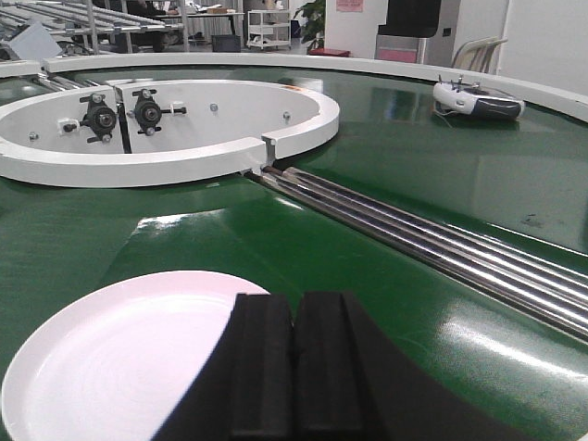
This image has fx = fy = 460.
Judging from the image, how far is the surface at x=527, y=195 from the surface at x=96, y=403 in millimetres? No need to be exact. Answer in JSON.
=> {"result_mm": 538}
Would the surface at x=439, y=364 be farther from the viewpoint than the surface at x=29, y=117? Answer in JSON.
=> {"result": false}
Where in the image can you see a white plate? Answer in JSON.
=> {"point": [113, 359]}
